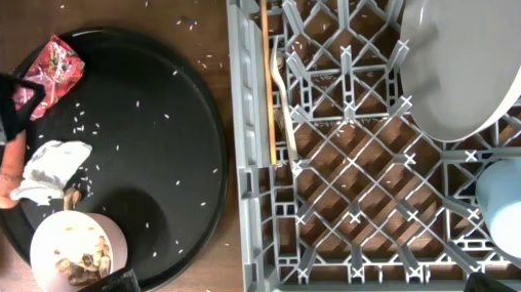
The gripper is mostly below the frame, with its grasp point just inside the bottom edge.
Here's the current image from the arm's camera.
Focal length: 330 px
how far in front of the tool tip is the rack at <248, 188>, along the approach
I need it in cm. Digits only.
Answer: 23
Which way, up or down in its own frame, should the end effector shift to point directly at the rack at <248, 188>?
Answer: down
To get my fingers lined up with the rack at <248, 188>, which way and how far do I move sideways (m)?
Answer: left by 0.05
